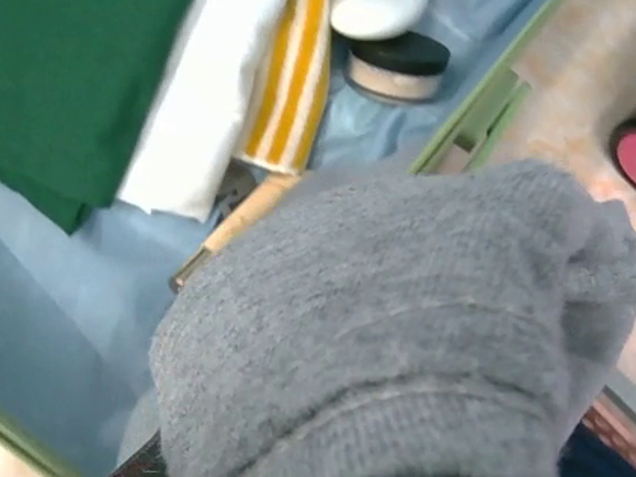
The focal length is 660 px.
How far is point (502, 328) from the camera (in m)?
0.069
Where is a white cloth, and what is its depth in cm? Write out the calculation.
Position in the image: (192, 130)
Opposite edges: (172, 55), (252, 85)
Size in the image = √((252 - 172)² + (85 - 55)²) = 85 px
Real size ≈ 4.9 cm
Distance from the camera = focal length · real size / size in the image = 660 · 4.9 / 85 = 38.0 cm
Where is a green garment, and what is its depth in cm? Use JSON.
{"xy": [9, 65], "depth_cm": 37.6}
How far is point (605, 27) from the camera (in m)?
0.454
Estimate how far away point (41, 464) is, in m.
0.311
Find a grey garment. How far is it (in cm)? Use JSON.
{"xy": [392, 337], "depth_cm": 6.9}
